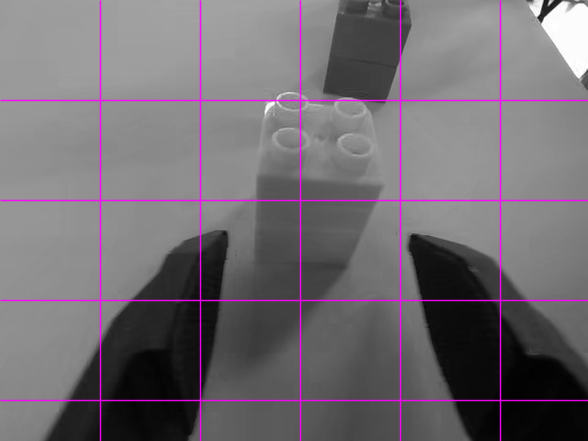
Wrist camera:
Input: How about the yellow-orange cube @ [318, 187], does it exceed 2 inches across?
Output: no
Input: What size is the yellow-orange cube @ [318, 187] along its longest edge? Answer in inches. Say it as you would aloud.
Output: two inches
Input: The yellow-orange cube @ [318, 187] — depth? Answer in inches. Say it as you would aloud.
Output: three inches
